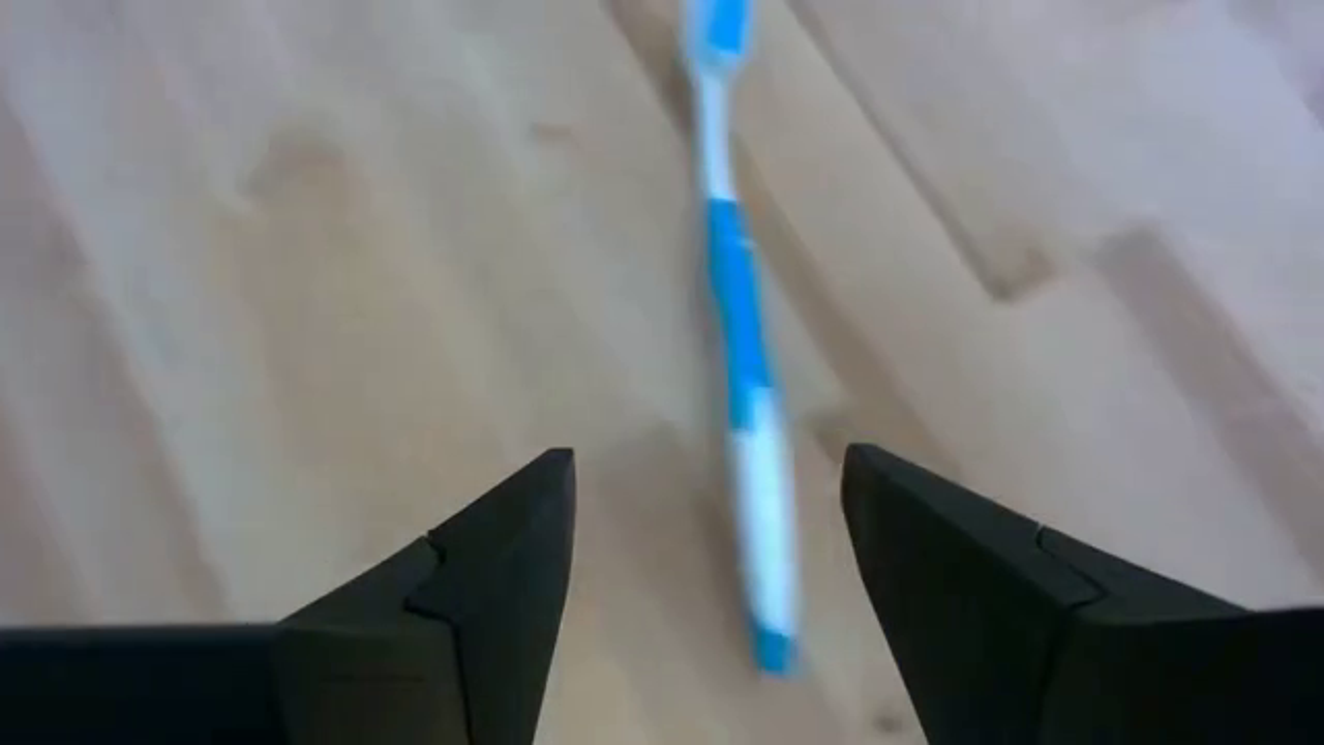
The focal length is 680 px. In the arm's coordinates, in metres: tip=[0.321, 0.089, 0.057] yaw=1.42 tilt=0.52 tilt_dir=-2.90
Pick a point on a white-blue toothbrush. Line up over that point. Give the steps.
White-blue toothbrush: at (756, 390)
Spot straight below the gripper: (753, 467)
Offset right in the image ≈ 0.000 m
Offset up in the image ≈ 0.019 m
Image right, in the arm's axes = (cos(yaw), sin(yaw)) = (cos(1.42), sin(1.42)) = (0.150, 0.989)
Image up, in the arm's axes = (-sin(yaw), cos(yaw)) = (-0.989, 0.150)
Move = offset right * image right + offset up * image up = 0.000 * (0.150, 0.989) + 0.019 * (-0.989, 0.150) = (-0.019, 0.003) m
Goal = tip + move = (0.321, 0.089) + (-0.019, 0.003) = (0.302, 0.092) m
Distance to move = sqrt((-0.019)^2 + 0.003^2) = 0.019 m
Lined up already (within 0.02 m)? 0.019 < 0.02, so yes
